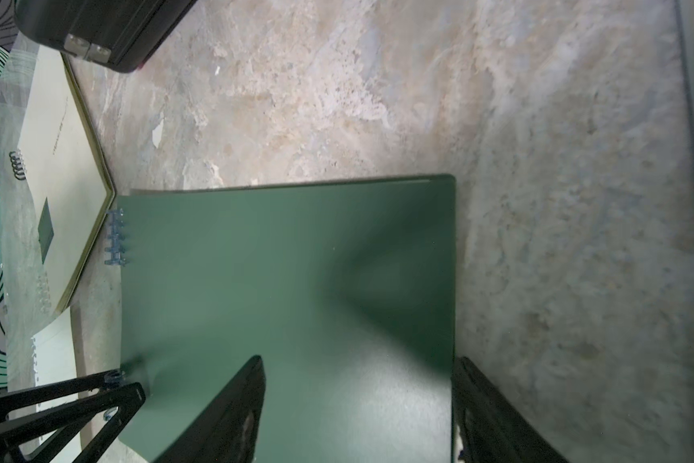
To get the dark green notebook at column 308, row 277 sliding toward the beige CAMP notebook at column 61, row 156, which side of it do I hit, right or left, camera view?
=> Right
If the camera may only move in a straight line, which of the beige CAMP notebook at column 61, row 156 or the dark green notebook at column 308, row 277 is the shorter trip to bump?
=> The dark green notebook
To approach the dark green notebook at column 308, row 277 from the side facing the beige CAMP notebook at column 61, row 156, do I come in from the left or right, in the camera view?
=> Left
